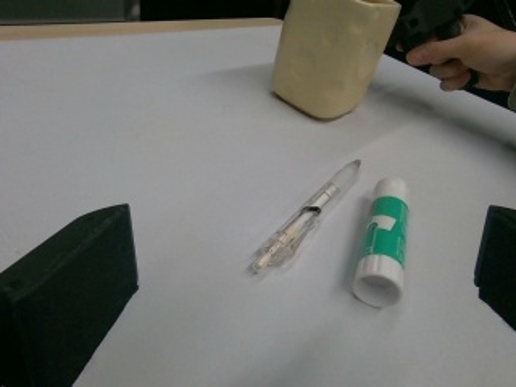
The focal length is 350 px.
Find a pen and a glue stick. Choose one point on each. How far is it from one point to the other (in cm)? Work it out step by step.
Pen: pixel (274, 253), depth ~ 19.5 cm
Glue stick: pixel (379, 274), depth ~ 17.8 cm
Gap in the image plane ~ 5.4 cm
Depth gap = 19.5 - 17.8 = 1.7 cm
Straight-line distance = sqrt(gap in the image plane**2 + depth gap**2) = sqrt(5.4**2 + 1.7**2) = 5.7 cm
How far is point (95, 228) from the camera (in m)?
0.075
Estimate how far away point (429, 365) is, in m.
0.174
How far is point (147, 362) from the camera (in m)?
0.144
